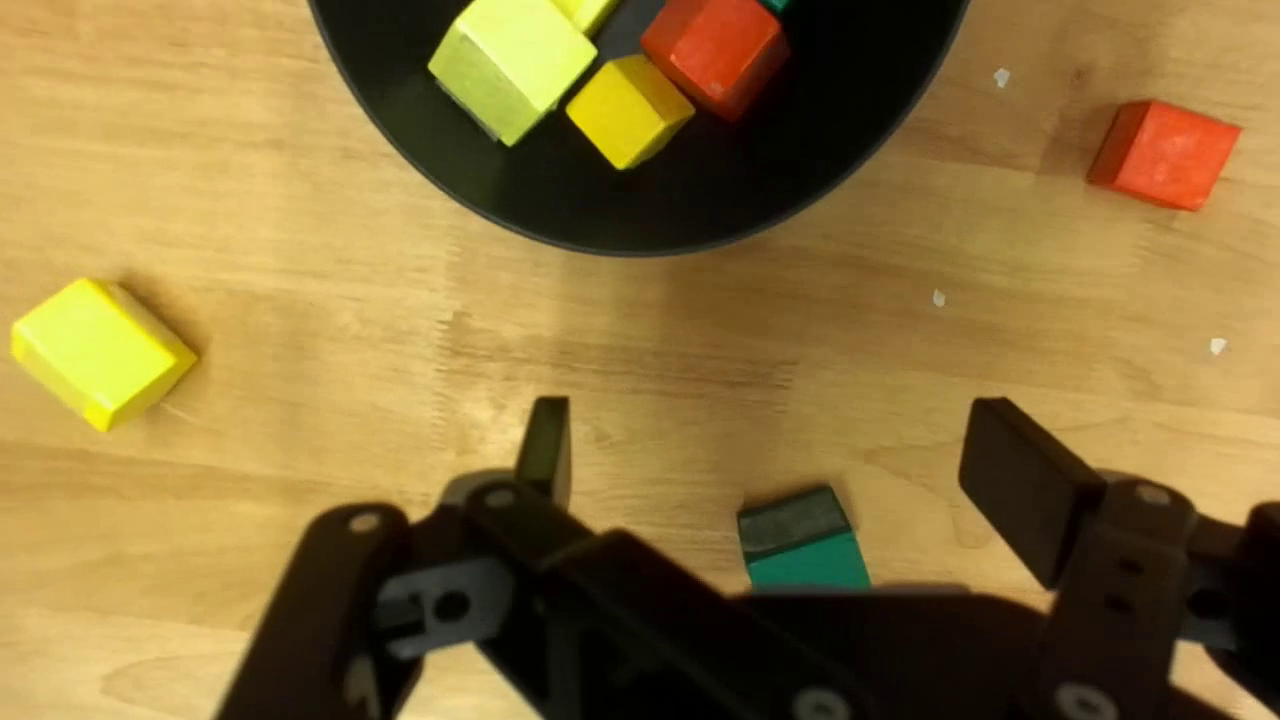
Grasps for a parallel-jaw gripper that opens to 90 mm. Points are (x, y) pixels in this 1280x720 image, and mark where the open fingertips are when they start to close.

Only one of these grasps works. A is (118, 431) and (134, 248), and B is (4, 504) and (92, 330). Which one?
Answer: A

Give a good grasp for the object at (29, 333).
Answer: [[33, 280], [225, 405]]

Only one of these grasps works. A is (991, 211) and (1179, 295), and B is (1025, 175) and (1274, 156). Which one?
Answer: B

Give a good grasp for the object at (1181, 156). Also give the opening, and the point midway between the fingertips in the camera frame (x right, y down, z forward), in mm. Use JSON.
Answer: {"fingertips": [[1076, 132], [1222, 181]], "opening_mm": 54, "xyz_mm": [172, -70, 249]}

